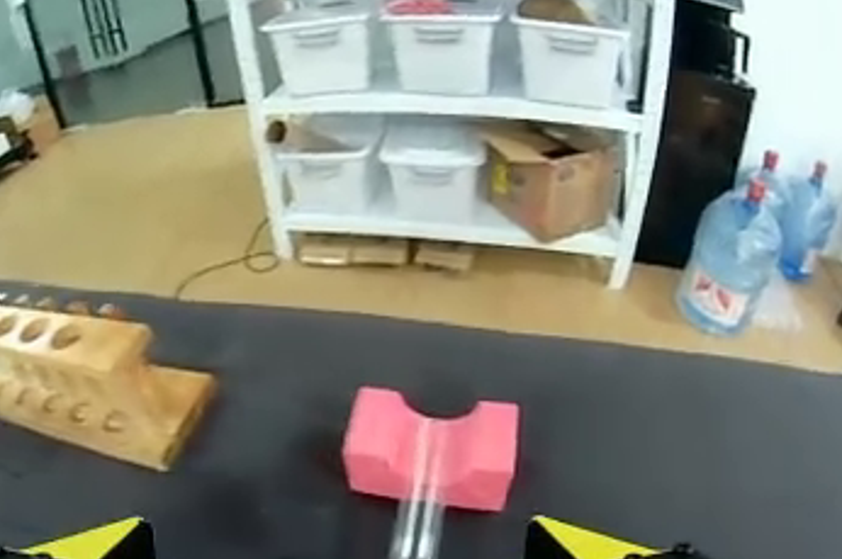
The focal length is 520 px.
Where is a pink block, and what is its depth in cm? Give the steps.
Pixel: (478, 445)
Endpoints: (347, 439), (514, 459)
Size in pixels = sqrt((514 - 347)**2 + (459 - 439)**2) = 168 px
True size ~ 7.9 cm
Distance from the camera = focal length * true size / size in pixels = 520 * 7.9 / 168 = 24.5 cm
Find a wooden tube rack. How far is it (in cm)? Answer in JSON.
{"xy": [79, 399], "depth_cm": 30.5}
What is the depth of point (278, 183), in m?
1.604
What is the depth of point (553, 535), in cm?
8.9
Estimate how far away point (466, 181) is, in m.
1.418
